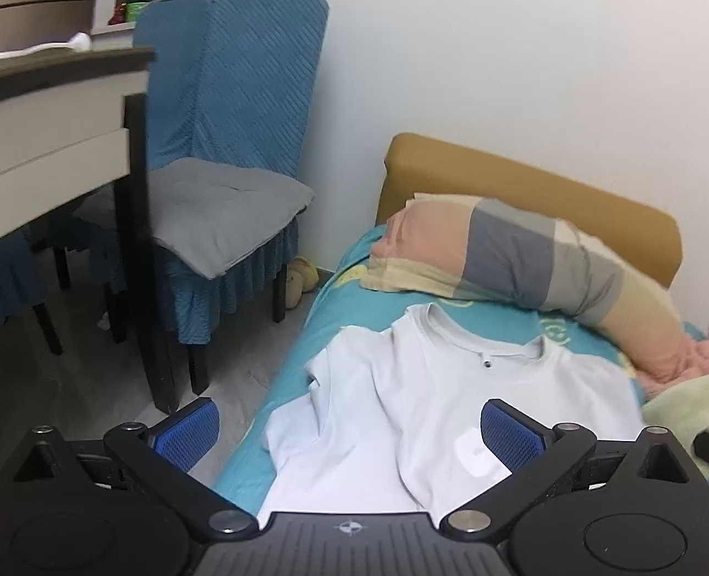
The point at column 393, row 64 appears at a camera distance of 97.3 centimetres.
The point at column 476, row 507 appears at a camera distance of 6.3 centimetres.
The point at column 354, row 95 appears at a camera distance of 104.3 centimetres.
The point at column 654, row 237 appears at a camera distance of 85.2 centimetres.
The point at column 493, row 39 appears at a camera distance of 86.6 centimetres.
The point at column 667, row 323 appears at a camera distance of 63.0 centimetres.
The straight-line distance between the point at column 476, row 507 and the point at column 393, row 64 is 111.3 centimetres.
